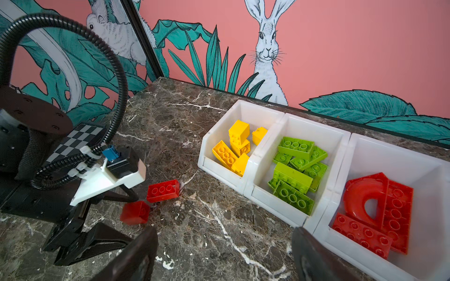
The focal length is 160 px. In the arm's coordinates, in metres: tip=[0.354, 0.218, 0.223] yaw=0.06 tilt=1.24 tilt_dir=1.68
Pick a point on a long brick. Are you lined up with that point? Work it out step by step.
Long brick: at (163, 191)
Going straight down, the gripper lands at: (242, 279)
Gap right in the image ~ -0.156 m
Gap up in the image ~ 0.136 m
Image right, in the arm's axes = (cos(yaw), sin(yaw)) = (cos(0.06), sin(0.06)) = (0.998, 0.060)
Image up, in the arm's axes = (-sin(yaw), cos(yaw)) = (-0.060, 0.998)
Move = gap right * image right + gap up * image up = -0.156 * (0.998, 0.060) + 0.136 * (-0.060, 0.998) = (-0.164, 0.126) m
New position = tip + move = (0.354, 0.218) + (-0.164, 0.126) = (0.190, 0.344) m
Distance to move = sqrt((-0.164)**2 + 0.126**2) = 0.207 m
Lined up (within 0.02 m)? 0.207 >= 0.02, so no
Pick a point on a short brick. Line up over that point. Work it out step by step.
Short brick: at (135, 211)
Going straight down, the gripper lands at: (242, 279)
Gap right in the image ~ -0.200 m
Gap up in the image ~ 0.095 m
Image right, in the arm's axes = (cos(yaw), sin(yaw)) = (cos(0.06), sin(0.06)) = (0.998, 0.060)
Image up, in the arm's axes = (-sin(yaw), cos(yaw)) = (-0.060, 0.998)
Move = gap right * image right + gap up * image up = -0.200 * (0.998, 0.060) + 0.095 * (-0.060, 0.998) = (-0.205, 0.083) m
New position = tip + move = (0.354, 0.218) + (-0.205, 0.083) = (0.149, 0.301) m
Distance to move = sqrt((-0.205)**2 + 0.083**2) = 0.221 m
Already lined up (within 0.02 m)? 0.221 >= 0.02, so no
